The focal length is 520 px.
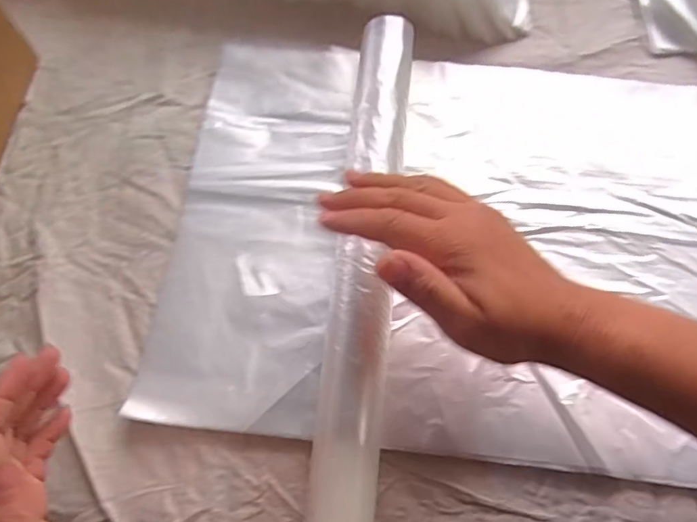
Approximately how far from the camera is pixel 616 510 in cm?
30.2

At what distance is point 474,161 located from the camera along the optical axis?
1.303ft

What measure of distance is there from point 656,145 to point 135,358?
1.362 ft

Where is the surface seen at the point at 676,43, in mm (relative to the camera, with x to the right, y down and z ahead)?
(276, -182, 444)

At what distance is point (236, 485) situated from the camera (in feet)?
1.049

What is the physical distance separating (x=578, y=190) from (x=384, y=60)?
0.566 ft

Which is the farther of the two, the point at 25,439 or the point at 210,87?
the point at 210,87

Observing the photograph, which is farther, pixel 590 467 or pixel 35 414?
pixel 590 467

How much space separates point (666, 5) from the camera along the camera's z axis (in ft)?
1.477

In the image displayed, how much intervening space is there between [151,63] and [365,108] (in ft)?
0.653

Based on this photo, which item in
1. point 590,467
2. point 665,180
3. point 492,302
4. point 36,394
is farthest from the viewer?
point 665,180

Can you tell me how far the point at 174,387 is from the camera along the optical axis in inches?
12.96

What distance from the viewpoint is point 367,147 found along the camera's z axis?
0.362m

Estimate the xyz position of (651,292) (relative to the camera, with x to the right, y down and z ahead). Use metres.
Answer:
(0.211, 0.022, 0.355)

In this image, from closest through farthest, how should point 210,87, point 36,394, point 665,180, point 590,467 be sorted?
1. point 36,394
2. point 590,467
3. point 665,180
4. point 210,87

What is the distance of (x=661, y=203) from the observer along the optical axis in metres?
0.381

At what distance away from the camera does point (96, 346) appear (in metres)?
0.352

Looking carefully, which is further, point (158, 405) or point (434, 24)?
point (434, 24)

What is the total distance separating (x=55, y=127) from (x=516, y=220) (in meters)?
0.366

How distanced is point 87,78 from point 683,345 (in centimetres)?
46.9

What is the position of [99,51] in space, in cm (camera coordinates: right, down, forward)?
(-21.1, -17.7, 46.2)

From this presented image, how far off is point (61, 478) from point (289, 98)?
1.037 ft

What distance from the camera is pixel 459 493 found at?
1.017ft
